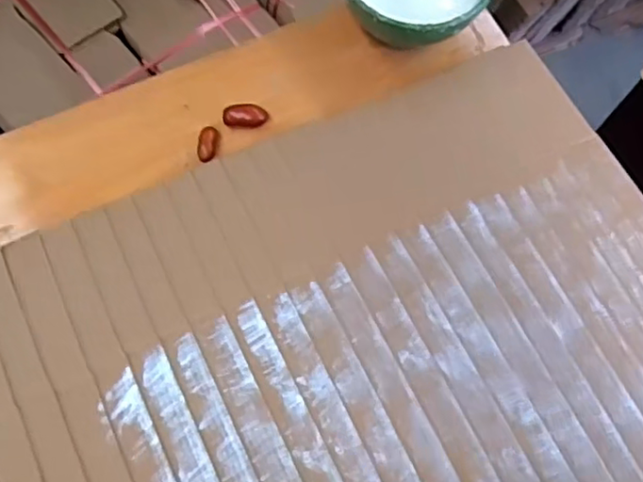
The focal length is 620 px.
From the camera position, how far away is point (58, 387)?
0.420 meters

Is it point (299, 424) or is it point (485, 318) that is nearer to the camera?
point (299, 424)

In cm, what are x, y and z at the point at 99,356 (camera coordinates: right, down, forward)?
(-15.4, 8.0, 42.9)

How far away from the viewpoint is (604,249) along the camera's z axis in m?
0.502

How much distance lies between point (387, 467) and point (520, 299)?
0.531ft

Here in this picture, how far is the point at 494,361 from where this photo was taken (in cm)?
45.1

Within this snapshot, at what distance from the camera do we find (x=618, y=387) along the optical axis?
458mm

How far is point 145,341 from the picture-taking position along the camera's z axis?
436mm

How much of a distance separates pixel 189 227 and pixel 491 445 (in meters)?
0.269

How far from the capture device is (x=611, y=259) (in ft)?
1.635

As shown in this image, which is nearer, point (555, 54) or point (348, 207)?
point (348, 207)

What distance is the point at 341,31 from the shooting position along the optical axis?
1.881ft

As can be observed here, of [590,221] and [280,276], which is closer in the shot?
[280,276]

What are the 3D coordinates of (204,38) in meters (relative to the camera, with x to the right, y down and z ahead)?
(-0.179, -0.309, 0.940)

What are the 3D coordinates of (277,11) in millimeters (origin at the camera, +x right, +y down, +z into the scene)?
(-71, -372, 1002)

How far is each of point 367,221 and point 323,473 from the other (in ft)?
0.618

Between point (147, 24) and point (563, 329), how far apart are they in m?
0.769

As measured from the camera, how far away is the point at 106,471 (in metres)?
0.403

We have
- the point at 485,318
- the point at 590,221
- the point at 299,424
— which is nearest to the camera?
the point at 299,424

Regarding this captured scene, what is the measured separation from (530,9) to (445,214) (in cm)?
92.5

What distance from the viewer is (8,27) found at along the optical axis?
905mm

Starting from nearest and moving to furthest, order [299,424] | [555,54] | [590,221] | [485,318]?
[299,424]
[485,318]
[590,221]
[555,54]

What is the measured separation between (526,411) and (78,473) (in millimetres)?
308
